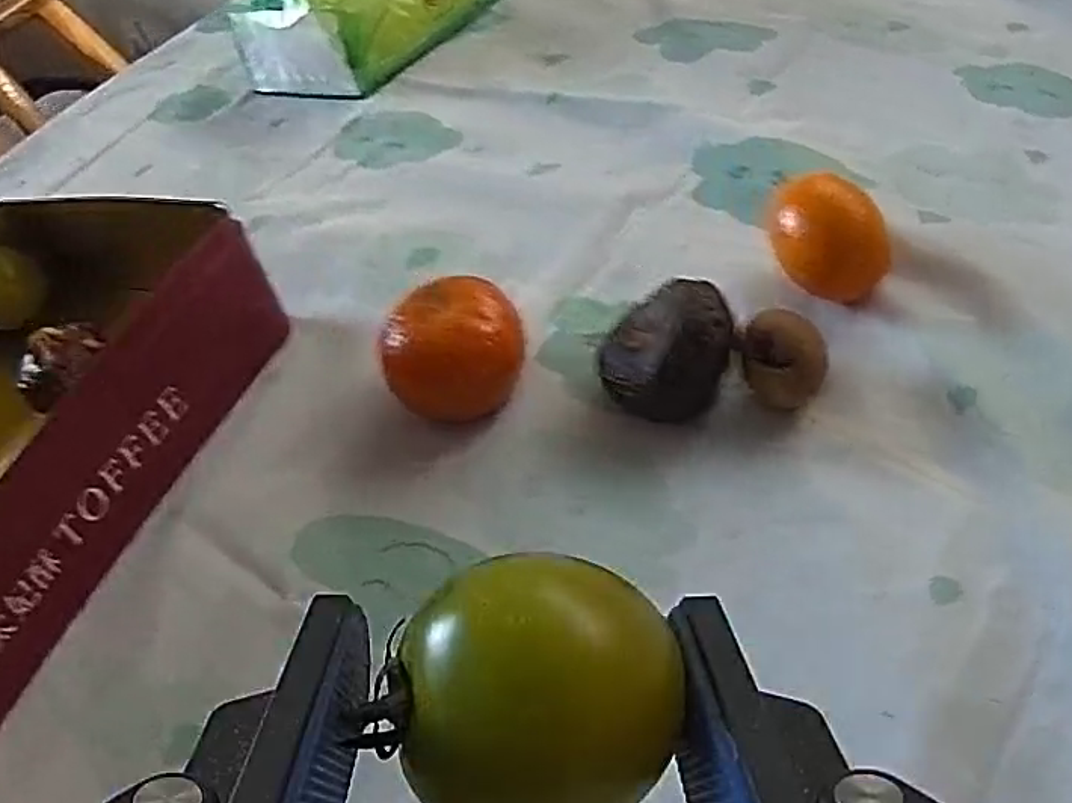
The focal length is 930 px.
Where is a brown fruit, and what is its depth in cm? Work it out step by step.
Location: (785, 359)
Edges: (780, 308), (787, 413)
Size in the image = √((787 − 780)² + (413 − 308)²) = 105 px
Actual size ≈ 2.7 cm
Depth = focal length × actual size / size in the image = 930 × 2.7 / 105 = 23.9 cm
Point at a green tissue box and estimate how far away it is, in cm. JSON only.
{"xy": [373, 3], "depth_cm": 43.1}
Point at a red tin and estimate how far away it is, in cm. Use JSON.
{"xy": [95, 509], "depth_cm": 25.2}
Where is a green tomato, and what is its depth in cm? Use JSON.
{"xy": [539, 716], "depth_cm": 9.3}
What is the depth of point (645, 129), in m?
0.358
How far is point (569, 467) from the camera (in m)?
0.245
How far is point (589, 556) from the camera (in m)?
0.223
